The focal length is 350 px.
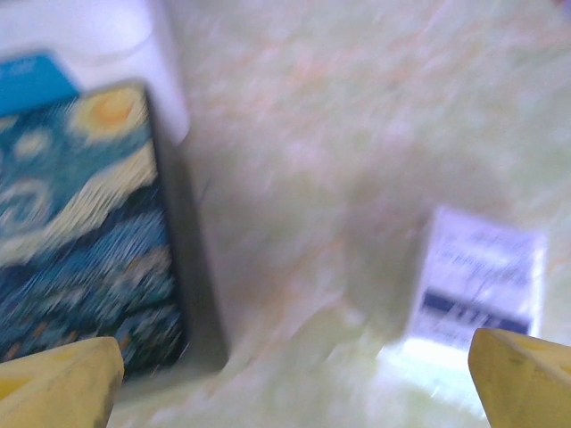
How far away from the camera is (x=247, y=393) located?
21.2 cm

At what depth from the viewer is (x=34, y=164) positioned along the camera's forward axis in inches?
7.72

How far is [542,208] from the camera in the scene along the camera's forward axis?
0.25 meters

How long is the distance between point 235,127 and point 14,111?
6.16 inches

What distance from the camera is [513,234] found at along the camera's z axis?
220 mm

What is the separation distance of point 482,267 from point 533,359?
0.507 ft

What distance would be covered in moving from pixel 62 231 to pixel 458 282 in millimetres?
221

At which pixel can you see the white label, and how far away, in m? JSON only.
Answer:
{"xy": [482, 282], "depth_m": 0.206}

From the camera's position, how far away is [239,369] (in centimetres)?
21.9

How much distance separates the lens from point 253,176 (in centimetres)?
28.3

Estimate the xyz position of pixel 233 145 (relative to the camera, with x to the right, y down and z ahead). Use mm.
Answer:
(-47, -59, 299)

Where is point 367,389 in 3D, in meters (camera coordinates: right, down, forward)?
(0.048, 0.105, 0.208)

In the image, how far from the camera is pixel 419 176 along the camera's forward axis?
27.1cm

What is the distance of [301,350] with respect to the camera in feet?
0.72

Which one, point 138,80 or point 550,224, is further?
point 550,224

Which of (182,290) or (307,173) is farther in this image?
(307,173)

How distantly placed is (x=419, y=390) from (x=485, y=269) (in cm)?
8.3

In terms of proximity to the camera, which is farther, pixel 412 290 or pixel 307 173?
pixel 307 173
